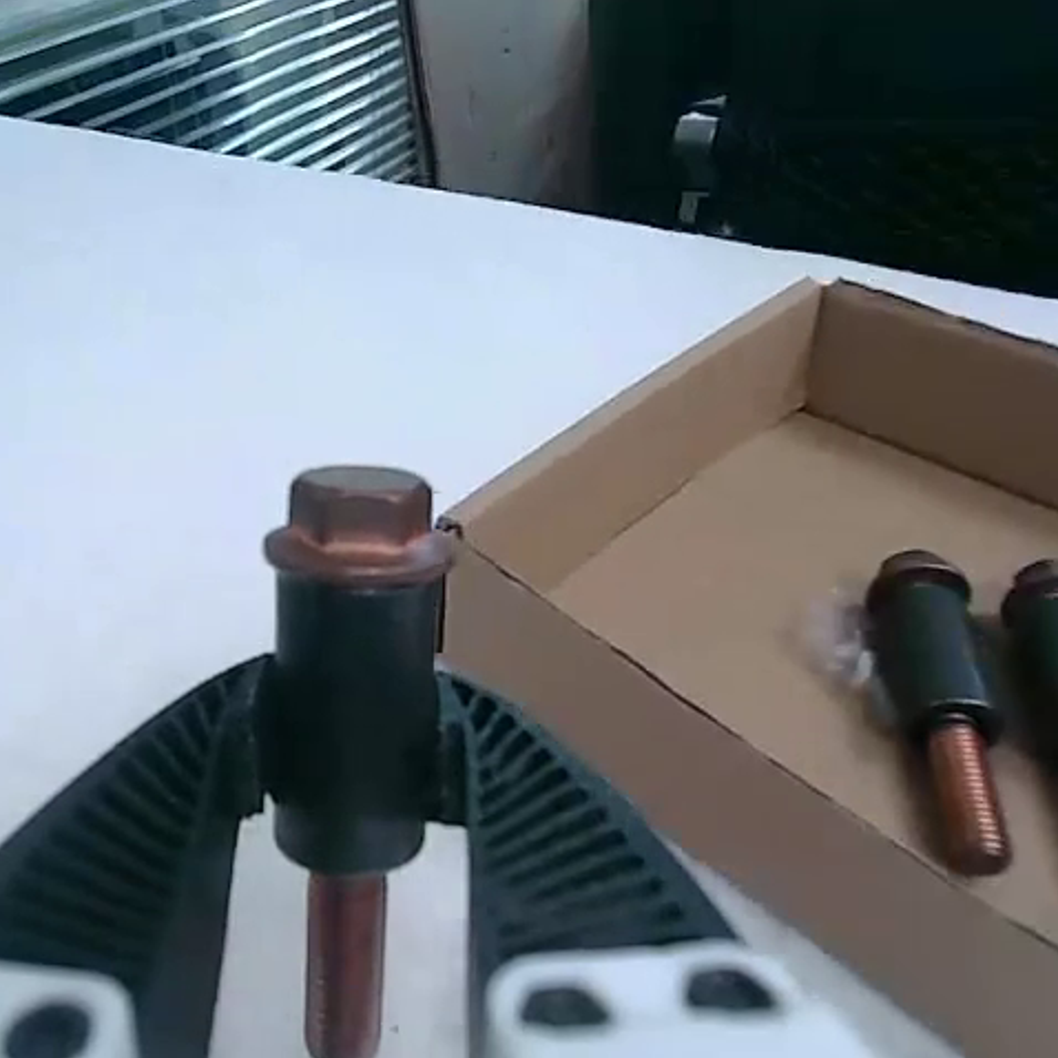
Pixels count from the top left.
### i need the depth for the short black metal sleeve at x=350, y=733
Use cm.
Somewhere near 11.8 centimeters.

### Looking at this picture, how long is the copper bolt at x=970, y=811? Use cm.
It's 3.2 centimeters long.

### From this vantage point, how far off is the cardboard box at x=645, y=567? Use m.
About 0.263 meters from the camera.

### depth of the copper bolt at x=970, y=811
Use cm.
The camera is 19.5 centimeters from the copper bolt at x=970, y=811.

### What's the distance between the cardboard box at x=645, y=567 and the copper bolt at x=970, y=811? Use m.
It's about 0.093 meters.

